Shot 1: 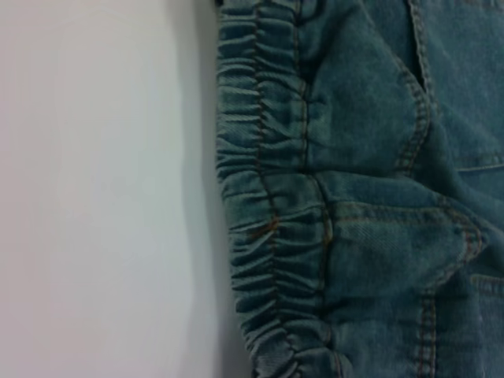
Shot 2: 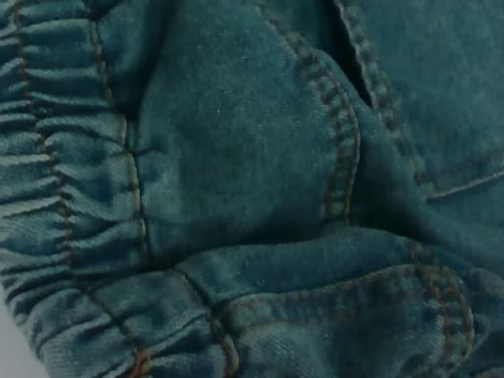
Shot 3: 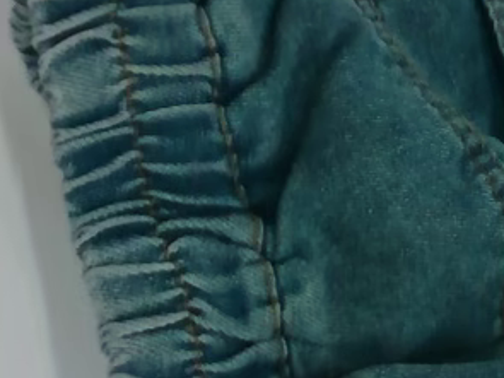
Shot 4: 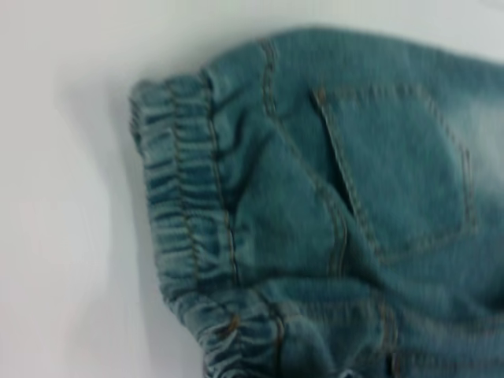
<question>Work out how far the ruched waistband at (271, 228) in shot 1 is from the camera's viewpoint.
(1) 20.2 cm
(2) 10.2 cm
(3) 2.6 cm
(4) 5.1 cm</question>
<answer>1</answer>
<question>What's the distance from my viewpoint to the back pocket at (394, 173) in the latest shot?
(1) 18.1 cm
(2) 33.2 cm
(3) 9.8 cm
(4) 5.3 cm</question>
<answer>2</answer>
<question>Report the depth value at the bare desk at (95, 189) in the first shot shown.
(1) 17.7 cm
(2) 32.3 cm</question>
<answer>1</answer>
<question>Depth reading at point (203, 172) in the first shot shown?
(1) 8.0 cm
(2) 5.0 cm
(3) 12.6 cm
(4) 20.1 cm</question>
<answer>4</answer>
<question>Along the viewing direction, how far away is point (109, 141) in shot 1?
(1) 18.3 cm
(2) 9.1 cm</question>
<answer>1</answer>
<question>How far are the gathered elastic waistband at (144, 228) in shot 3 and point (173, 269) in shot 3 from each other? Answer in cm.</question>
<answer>1.1 cm</answer>
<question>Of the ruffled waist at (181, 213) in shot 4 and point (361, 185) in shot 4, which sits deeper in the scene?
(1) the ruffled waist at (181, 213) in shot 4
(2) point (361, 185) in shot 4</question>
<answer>2</answer>
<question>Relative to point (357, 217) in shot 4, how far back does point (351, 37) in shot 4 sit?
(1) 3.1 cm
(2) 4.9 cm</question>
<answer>2</answer>
